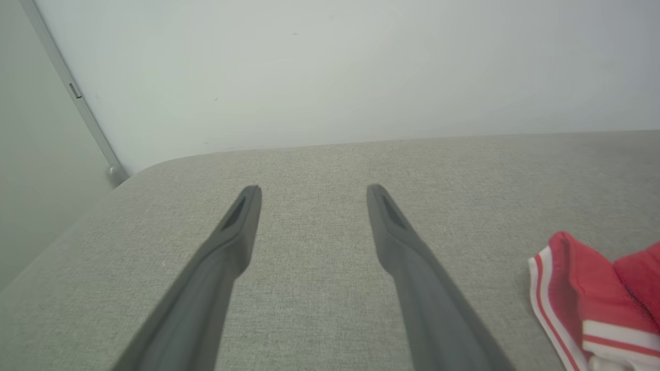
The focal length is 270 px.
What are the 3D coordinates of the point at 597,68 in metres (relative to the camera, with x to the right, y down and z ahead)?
(0.569, -0.248, 0.535)

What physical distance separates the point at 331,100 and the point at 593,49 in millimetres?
552

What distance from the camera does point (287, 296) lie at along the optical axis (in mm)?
217

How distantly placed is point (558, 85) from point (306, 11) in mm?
564

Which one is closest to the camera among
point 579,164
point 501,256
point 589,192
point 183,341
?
point 183,341

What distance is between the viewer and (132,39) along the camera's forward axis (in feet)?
1.838

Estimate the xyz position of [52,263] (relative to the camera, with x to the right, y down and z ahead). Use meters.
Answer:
(-0.314, 0.089, 0.283)

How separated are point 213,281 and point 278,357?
0.146m

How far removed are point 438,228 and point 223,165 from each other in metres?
0.334

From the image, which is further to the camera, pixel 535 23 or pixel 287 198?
pixel 535 23

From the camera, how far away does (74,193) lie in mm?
630

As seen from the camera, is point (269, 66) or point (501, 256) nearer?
point (501, 256)

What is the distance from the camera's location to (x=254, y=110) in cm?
64.0

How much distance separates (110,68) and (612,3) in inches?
42.64

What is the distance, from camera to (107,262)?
0.878 feet

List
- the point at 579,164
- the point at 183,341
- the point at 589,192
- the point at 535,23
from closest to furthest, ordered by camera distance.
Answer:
the point at 183,341 < the point at 589,192 < the point at 579,164 < the point at 535,23

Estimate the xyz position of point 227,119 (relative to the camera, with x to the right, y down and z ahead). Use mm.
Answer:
(-258, -166, 660)

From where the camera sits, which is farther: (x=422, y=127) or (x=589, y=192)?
(x=422, y=127)

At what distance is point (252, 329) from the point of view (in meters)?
0.198

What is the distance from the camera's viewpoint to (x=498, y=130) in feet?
2.044

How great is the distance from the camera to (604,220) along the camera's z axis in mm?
246

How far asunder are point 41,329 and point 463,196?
41.8 centimetres

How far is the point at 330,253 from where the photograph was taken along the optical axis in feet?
0.812
